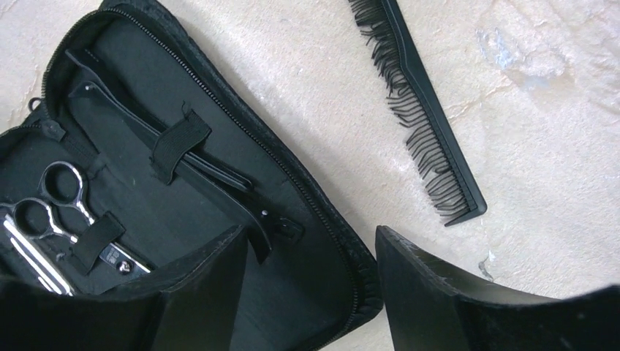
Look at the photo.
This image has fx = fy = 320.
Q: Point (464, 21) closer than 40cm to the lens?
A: yep
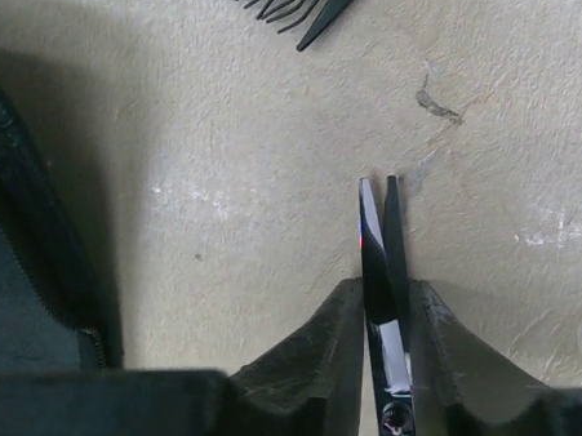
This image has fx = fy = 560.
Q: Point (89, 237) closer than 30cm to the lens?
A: yep
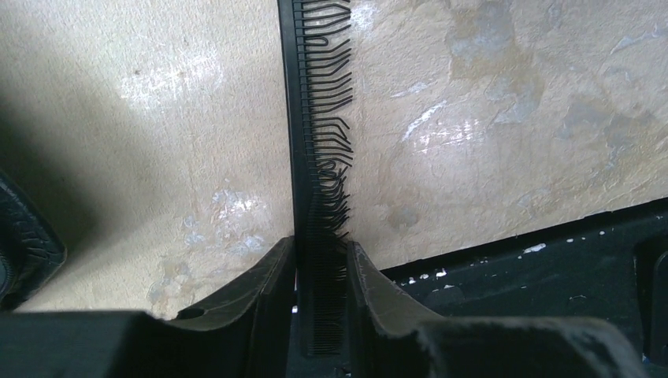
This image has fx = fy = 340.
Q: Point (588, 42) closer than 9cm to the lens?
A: nope
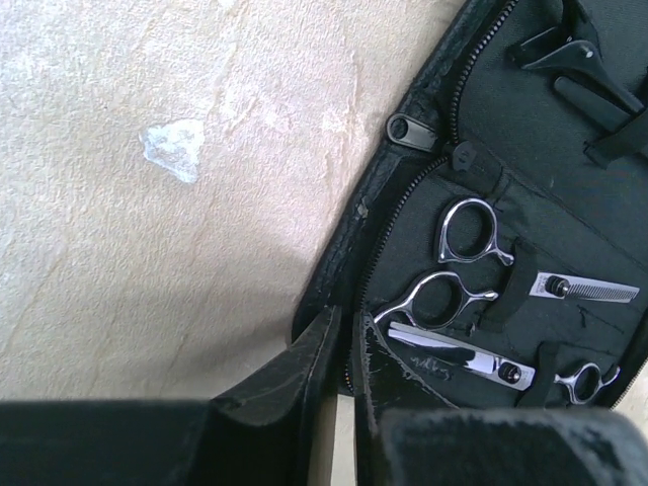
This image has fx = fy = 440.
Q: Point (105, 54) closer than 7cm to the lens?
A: nope
